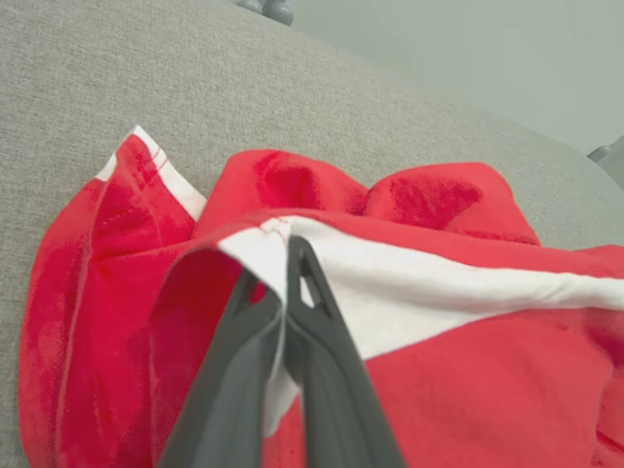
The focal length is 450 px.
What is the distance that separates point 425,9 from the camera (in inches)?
27.81

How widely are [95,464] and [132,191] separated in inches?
3.20

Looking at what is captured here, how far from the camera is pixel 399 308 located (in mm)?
128

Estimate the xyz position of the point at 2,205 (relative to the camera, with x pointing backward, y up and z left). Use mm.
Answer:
(-141, 10, 105)

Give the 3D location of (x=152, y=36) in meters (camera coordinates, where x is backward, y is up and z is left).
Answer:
(-0.236, 0.110, 0.088)

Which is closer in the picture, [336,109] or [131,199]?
[131,199]

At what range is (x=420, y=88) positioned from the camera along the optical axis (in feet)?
1.371

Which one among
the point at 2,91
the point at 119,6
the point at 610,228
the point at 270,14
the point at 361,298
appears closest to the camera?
the point at 361,298

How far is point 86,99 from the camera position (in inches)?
7.24

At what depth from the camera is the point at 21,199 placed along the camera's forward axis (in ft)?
0.476

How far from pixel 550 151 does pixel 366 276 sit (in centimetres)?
46.1

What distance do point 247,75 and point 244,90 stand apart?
17mm

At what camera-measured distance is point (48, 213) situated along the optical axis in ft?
0.485

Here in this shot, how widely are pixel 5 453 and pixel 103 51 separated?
0.178 metres

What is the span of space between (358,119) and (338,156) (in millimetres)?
54

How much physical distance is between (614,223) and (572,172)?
67 millimetres

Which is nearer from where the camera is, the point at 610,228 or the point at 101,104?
the point at 101,104

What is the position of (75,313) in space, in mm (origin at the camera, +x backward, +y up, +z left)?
(-125, -23, 69)

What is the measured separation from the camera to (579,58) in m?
0.869

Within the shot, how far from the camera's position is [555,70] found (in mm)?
880

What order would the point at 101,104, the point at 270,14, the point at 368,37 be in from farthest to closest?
1. the point at 368,37
2. the point at 270,14
3. the point at 101,104

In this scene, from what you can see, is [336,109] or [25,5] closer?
[25,5]

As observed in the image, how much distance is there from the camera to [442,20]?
28.76 inches
